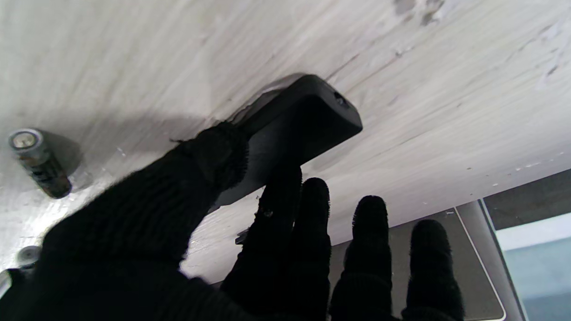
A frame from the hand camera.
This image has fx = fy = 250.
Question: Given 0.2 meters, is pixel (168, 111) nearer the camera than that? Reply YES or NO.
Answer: YES.

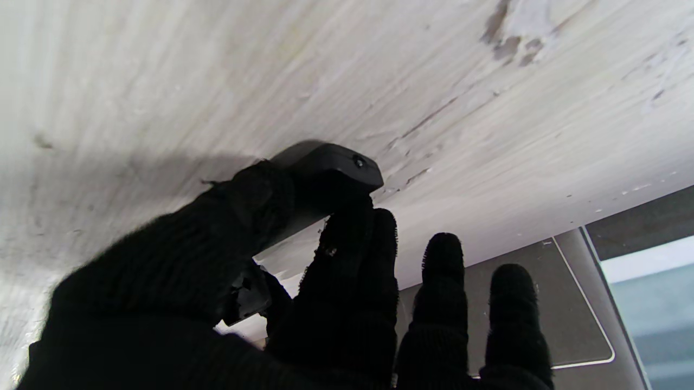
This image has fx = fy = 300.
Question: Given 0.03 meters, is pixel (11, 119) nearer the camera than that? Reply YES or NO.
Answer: NO.

